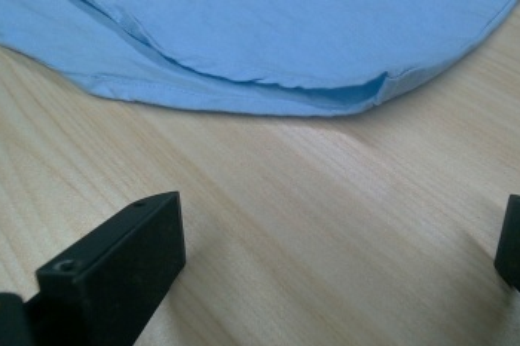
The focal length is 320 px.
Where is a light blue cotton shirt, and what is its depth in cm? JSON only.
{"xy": [290, 45], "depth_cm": 12.9}
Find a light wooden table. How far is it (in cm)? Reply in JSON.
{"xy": [327, 195], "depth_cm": 10.2}
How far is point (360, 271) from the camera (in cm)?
9.1
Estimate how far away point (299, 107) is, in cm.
11.6
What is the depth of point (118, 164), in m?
0.107
